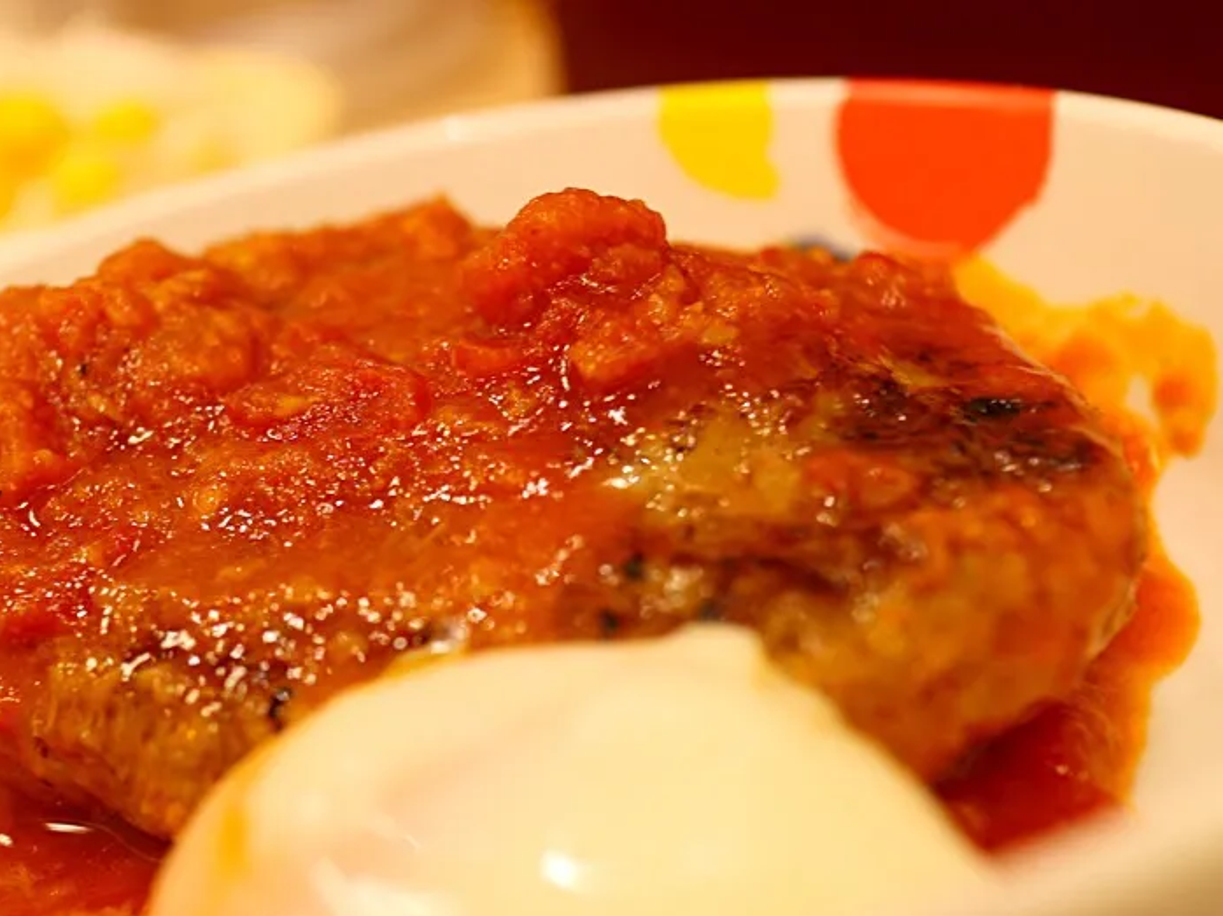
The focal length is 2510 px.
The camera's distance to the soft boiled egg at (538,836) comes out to 0.175 metres.
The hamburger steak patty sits 0.209 metres from the camera.
